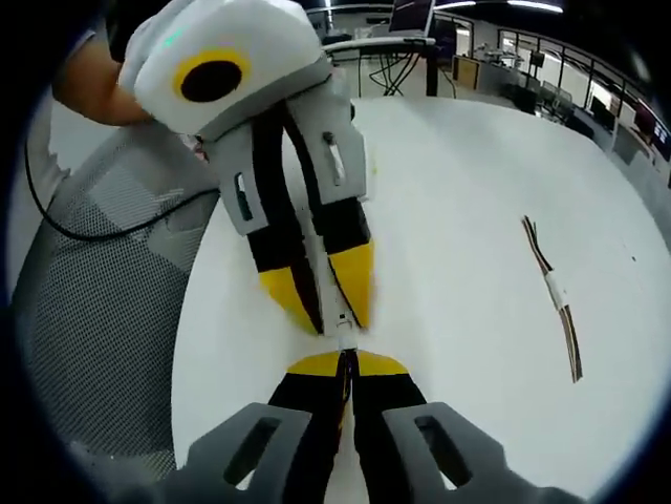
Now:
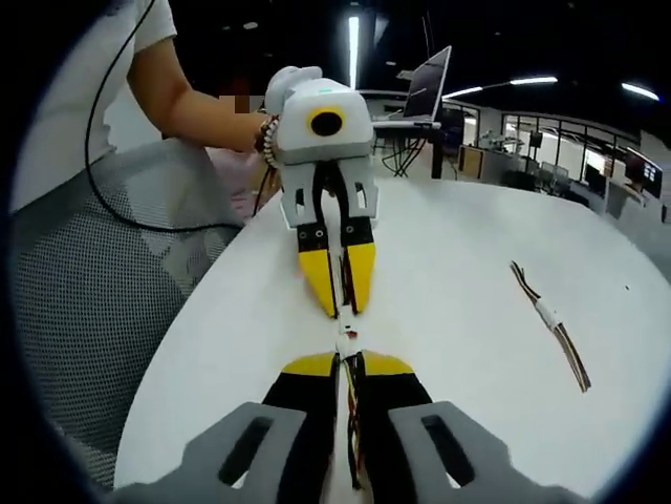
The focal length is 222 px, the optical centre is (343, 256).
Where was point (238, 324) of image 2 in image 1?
[240, 316]
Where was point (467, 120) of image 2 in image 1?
[459, 31]
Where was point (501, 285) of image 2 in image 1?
[507, 244]
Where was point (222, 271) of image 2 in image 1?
[212, 251]
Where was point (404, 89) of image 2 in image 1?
[387, 2]
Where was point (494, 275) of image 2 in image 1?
[500, 231]
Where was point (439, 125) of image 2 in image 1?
[433, 41]
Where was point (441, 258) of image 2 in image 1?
[444, 208]
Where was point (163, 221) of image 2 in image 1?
[139, 217]
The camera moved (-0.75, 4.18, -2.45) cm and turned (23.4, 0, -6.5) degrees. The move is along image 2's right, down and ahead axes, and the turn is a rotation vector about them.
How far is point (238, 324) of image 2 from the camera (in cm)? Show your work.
Same point in image 1: (240, 316)
Lens distortion: too large to triangulate
Depth by eye ≈ 14.7 cm
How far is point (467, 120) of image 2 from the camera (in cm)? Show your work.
Same point in image 1: (459, 31)
Lens distortion: too large to triangulate
Depth by eye ≈ 426.5 cm
